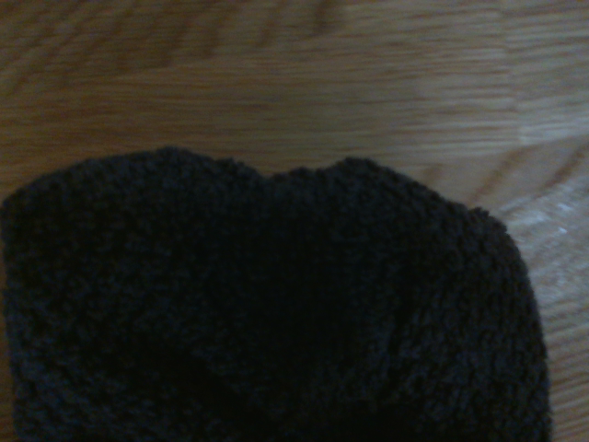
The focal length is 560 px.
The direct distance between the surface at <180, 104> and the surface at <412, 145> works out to 7.9cm.
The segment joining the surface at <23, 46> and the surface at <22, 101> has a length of 1.9cm.
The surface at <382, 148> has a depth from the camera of 18.8cm.
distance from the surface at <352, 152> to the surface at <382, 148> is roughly 1.0cm
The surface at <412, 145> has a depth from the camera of 18.8cm.
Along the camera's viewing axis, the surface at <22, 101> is 18.7cm out.
